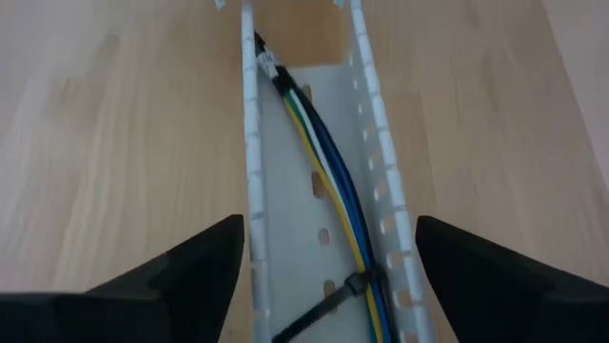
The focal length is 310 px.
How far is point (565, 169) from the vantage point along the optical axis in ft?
0.50

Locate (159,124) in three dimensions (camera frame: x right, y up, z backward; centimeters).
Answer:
(-7.6, 2.6, -15.9)

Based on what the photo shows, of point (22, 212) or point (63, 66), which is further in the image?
point (63, 66)

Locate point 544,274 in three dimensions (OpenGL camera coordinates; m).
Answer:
(0.050, -0.021, -0.064)

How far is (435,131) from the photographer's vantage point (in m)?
0.16

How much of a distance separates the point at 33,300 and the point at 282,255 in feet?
0.35

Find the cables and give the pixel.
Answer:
(328,181)

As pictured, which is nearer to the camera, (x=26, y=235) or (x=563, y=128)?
(x=26, y=235)

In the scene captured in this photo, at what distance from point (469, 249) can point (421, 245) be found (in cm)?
2.8

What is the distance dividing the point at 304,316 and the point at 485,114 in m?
0.14

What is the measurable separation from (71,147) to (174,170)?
0.06m

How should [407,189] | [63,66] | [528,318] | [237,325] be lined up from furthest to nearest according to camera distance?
[63,66]
[407,189]
[237,325]
[528,318]

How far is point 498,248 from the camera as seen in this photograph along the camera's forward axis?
0.08 m

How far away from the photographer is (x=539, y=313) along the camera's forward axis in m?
0.06

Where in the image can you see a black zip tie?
(344, 290)

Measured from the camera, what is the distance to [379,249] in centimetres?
12.8

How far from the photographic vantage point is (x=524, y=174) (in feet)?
0.50

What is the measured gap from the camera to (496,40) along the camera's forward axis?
0.18 m

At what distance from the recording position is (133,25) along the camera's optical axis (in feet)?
0.59
